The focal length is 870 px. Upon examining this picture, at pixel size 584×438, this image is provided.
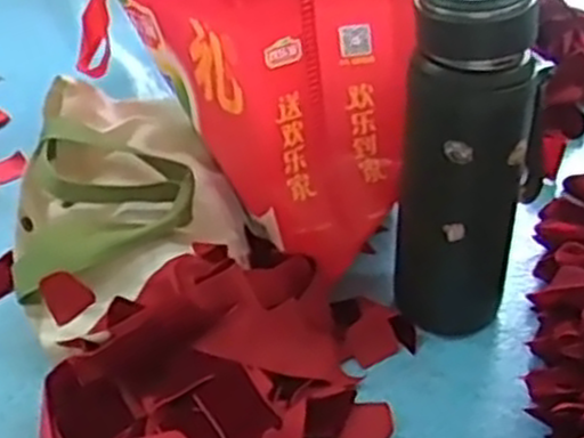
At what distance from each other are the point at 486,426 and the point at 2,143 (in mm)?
551

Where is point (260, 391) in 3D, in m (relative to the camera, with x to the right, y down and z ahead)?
(-0.020, 0.112, 0.569)

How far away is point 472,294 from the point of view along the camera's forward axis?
24.86 inches

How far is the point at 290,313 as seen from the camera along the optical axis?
1.945 ft

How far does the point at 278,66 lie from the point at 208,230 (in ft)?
0.46

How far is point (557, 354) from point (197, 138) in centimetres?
32.8

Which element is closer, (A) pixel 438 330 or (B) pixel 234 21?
(B) pixel 234 21

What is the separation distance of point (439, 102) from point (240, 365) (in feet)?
0.68

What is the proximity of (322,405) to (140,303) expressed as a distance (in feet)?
0.46

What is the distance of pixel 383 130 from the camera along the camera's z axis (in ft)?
2.04

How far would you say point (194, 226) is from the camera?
0.65 meters

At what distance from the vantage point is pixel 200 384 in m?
0.55

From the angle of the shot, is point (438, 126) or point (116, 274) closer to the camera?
point (438, 126)

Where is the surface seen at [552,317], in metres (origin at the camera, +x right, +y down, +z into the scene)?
(0.177, 0.067, 0.579)

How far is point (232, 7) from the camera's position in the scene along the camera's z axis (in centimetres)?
56.5

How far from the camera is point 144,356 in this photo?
1.847 ft

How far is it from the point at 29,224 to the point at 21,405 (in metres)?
0.15

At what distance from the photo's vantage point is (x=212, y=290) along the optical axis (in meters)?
0.58

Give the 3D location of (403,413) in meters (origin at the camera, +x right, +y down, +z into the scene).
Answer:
(0.073, 0.128, 0.569)

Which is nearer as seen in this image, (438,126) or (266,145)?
(438,126)

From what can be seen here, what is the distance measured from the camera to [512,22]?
516mm
